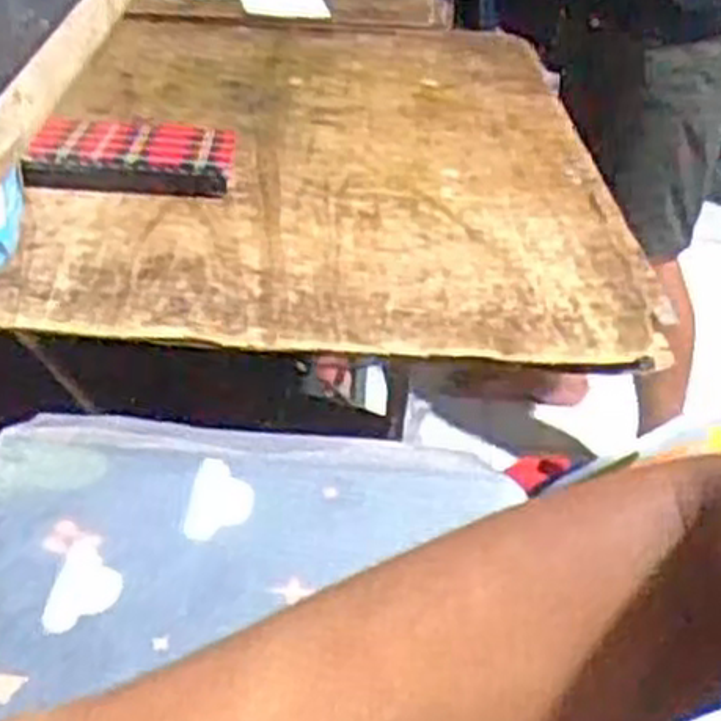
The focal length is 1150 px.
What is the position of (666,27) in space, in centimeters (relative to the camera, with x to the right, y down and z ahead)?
(44.4, -48.4, 169.3)

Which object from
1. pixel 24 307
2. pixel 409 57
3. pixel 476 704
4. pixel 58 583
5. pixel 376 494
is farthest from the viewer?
pixel 409 57

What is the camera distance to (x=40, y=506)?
47.1 cm

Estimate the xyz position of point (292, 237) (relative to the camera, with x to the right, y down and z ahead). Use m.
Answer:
(-0.047, -0.085, 0.797)

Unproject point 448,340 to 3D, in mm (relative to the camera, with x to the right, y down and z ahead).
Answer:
(52, -12, 688)

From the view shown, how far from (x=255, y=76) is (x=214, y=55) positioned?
85mm

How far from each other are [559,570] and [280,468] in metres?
0.203

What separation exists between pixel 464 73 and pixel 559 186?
1.123ft

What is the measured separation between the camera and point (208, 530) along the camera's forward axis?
472 millimetres

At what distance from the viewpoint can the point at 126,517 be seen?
474mm

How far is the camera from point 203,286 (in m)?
0.715

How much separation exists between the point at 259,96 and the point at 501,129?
9.06 inches

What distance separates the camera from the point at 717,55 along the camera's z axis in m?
1.524

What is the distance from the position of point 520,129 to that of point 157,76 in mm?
361

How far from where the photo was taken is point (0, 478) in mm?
480

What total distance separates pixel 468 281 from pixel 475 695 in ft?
1.522

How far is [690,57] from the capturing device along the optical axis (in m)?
1.495

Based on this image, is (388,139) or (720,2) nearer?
(388,139)

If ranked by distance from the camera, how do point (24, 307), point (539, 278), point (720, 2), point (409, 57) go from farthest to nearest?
point (720, 2) → point (409, 57) → point (539, 278) → point (24, 307)

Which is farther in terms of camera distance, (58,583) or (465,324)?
(465,324)

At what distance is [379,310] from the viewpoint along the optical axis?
2.329 ft

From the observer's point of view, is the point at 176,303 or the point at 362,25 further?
the point at 362,25

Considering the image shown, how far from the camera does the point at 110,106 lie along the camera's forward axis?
1034 millimetres
